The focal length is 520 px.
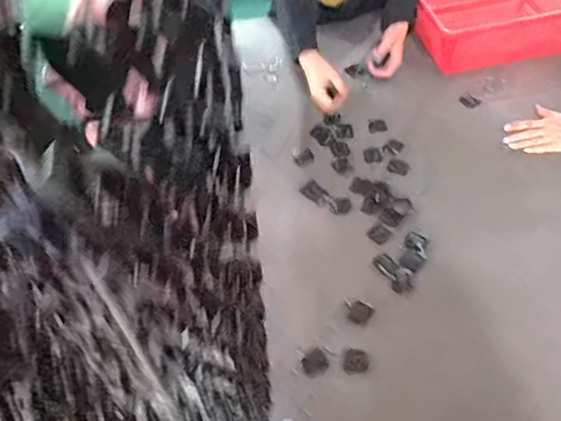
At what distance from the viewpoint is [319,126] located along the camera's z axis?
1.122 metres

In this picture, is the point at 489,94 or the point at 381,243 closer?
the point at 381,243

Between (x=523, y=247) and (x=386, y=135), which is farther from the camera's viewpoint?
(x=386, y=135)

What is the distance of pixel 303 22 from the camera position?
4.110 ft

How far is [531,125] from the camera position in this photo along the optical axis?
1.040 m

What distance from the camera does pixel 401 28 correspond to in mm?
1110

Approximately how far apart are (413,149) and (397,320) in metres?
0.352

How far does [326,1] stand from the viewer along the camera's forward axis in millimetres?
1217

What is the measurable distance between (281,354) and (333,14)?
0.831m

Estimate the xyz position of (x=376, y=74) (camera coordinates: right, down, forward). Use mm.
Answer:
(213, -298, 1142)

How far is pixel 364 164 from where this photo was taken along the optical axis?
1034mm

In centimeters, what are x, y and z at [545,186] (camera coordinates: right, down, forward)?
(47.9, -4.3, 93.1)

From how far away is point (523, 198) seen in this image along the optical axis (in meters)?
0.914

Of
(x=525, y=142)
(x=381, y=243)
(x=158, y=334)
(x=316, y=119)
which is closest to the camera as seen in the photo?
(x=158, y=334)

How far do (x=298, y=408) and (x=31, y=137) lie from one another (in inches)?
23.87

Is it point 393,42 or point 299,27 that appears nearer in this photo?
point 393,42

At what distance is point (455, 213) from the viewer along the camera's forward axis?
907 millimetres

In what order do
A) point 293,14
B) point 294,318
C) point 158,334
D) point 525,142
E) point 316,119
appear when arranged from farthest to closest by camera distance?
point 293,14 > point 316,119 > point 525,142 > point 294,318 > point 158,334

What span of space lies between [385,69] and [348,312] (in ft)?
1.851

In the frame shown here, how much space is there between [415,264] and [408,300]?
0.215ft

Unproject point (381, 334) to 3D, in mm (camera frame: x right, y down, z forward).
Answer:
(161, 198, 828)

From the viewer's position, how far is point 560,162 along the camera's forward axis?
0.985m

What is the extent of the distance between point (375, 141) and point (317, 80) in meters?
0.176
